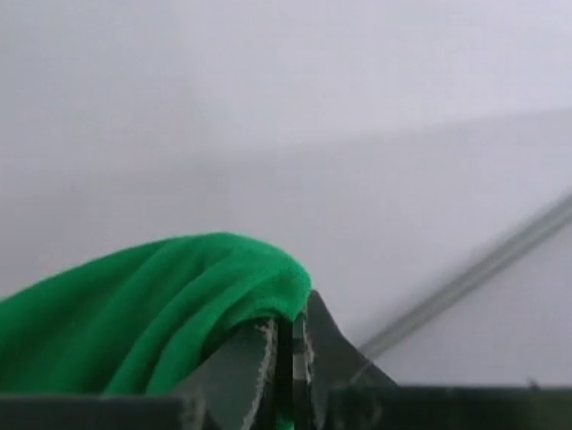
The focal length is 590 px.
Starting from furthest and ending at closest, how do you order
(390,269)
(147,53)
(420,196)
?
(390,269), (420,196), (147,53)

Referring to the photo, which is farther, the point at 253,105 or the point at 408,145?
the point at 408,145

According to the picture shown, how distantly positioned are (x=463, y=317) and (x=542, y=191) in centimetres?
25.6

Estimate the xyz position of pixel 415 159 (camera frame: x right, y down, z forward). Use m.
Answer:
(0.177, -0.076, 0.794)

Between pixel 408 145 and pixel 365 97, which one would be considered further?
pixel 408 145

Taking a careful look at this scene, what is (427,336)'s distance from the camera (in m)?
1.059

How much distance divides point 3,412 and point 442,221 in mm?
926

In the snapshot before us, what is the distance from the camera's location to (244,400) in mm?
76

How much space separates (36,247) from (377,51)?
0.456 meters

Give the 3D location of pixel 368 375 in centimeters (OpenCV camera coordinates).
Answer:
(1.2, 2.4, 8.6)

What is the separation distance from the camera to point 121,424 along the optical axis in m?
0.033

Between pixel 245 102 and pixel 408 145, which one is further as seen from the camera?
pixel 408 145

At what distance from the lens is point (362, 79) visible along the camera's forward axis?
665 millimetres

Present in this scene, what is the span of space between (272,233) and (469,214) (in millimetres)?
331

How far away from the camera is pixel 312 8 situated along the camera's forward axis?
580 millimetres

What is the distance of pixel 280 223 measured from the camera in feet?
2.651

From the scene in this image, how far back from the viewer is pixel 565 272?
93.3 cm

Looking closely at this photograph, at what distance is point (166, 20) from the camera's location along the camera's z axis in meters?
0.547

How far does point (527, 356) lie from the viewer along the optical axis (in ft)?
3.036

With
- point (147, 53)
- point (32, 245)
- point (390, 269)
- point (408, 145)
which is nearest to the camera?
point (147, 53)

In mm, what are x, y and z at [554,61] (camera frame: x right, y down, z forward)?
(341, -194, 732)

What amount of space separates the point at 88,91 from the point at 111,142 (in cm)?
6.7

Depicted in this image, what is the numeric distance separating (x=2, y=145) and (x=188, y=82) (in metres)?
0.195
